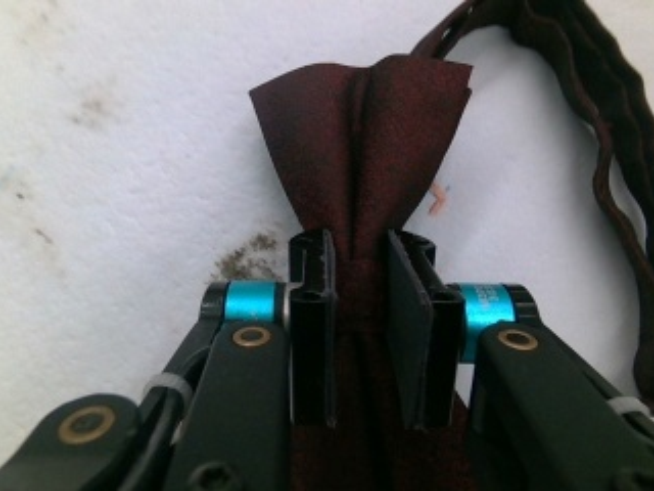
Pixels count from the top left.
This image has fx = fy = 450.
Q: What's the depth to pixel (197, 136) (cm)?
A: 13.2cm
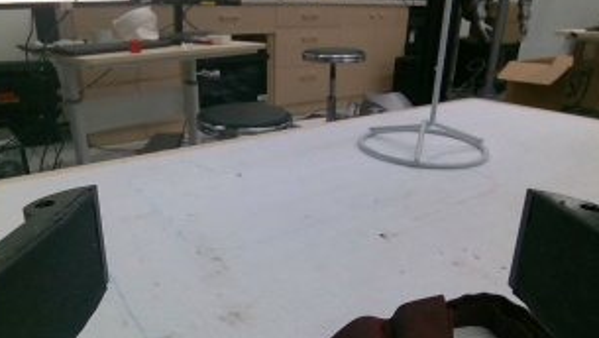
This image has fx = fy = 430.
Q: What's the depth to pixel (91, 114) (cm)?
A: 174.0cm
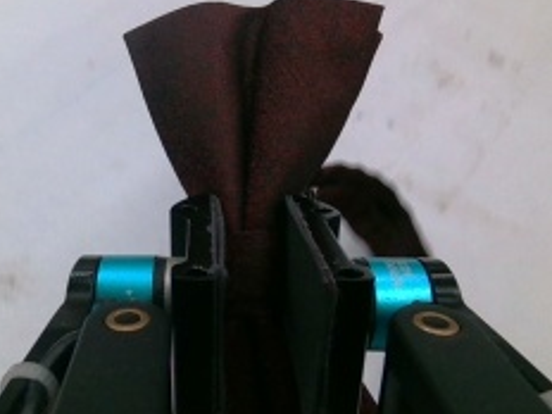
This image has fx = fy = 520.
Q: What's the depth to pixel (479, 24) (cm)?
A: 28.9cm
